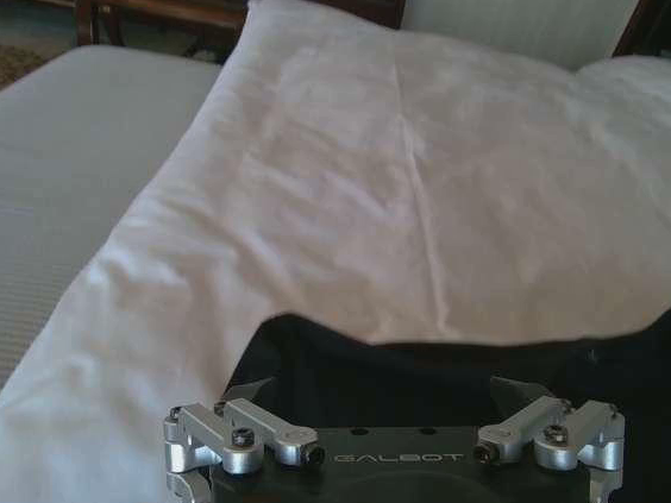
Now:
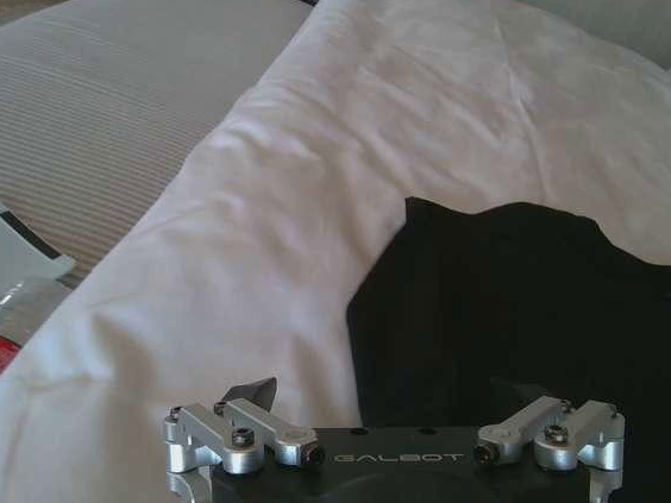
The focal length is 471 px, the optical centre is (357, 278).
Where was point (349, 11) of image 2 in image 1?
[241, 85]
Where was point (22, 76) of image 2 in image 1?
out of view
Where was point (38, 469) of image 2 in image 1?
out of view
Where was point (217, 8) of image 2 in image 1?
[122, 91]
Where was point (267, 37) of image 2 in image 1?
[176, 112]
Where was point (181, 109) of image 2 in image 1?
[86, 212]
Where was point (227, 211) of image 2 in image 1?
[78, 377]
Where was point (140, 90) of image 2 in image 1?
[41, 200]
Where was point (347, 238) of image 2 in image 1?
[208, 379]
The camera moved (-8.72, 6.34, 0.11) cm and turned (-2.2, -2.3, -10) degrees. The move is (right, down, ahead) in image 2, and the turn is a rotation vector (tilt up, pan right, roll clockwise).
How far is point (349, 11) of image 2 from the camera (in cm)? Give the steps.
In image 1: (241, 85)
Lens distortion: small
With the camera's turn undone = (241, 85) rotated by (2.2, 2.3, 10) degrees = (296, 49)
Parallax in x = 296 − 349 = -53 px
Pixels from centre = 296 − 357 = -61 px
Depth = (focal length × move right − pixels from centre × move ahead) ÷ parallax = (471 × (-8.72) − (-61) × 0.11) ÷ (-53) = (-4107.12 − (-6.71)) ÷ (-53) = -4100.41 ÷ (-53) = 77.4 cm
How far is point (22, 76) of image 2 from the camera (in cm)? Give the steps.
In image 1: out of view, so can't triangulate
Depth ≈ 64.9 cm
